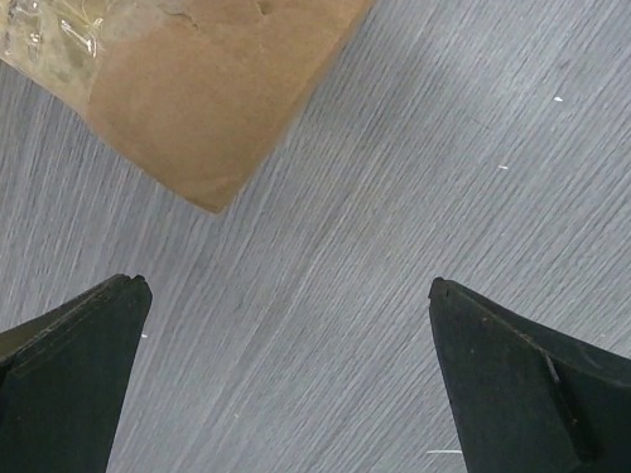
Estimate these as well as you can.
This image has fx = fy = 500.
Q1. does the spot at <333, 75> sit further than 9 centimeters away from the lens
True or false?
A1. True

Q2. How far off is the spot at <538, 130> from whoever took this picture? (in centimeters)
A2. 21.3 centimeters

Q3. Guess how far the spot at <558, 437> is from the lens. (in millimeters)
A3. 80 millimeters

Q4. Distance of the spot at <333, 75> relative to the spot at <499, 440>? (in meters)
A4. 0.159 meters

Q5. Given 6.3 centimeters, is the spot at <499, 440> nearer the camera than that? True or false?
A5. False

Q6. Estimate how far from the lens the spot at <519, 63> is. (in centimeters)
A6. 20.3 centimeters

